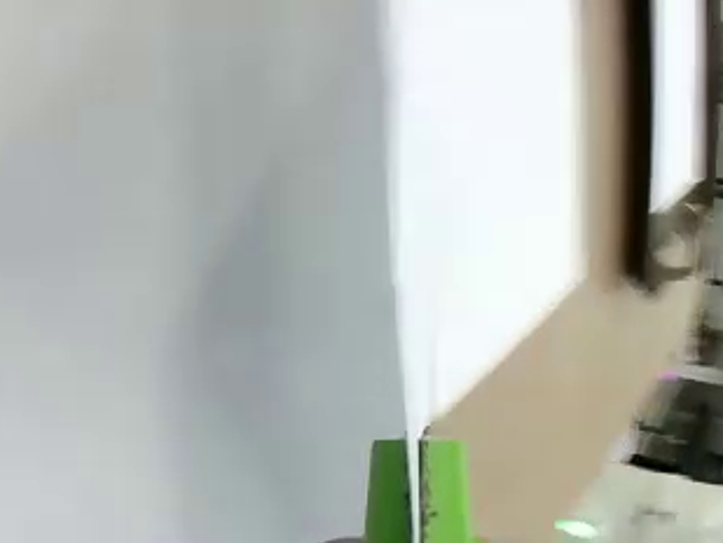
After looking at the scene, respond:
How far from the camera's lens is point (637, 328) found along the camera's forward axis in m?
0.766

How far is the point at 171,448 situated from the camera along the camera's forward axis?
266 mm

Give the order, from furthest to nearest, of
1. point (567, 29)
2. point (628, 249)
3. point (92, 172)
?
point (628, 249)
point (567, 29)
point (92, 172)

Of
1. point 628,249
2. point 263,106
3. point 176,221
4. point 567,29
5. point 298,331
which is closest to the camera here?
point 176,221

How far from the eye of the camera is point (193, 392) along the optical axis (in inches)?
10.68

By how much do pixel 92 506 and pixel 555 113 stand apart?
14.98 inches

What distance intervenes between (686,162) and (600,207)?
260 mm

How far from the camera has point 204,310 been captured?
0.269m

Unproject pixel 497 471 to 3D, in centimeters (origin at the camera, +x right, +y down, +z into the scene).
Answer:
(8.6, 12.8, 52.6)

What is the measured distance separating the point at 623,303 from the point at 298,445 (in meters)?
0.458

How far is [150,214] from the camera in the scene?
24.4cm

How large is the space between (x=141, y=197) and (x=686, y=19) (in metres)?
0.681

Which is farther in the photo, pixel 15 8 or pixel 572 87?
pixel 572 87

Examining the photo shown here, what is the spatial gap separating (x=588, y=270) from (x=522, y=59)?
0.208 meters

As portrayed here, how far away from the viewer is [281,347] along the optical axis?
0.314 m

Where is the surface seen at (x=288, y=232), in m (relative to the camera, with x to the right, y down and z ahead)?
(-0.027, -0.014, 0.309)

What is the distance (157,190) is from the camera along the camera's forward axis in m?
0.245

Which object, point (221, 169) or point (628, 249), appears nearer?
point (221, 169)

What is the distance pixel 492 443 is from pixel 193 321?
0.291 meters

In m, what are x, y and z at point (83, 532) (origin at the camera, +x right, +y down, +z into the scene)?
(-0.083, 0.079, 0.238)

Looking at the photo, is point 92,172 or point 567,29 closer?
point 92,172

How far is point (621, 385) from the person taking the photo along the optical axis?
0.755 meters

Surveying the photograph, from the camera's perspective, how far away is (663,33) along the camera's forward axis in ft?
2.253
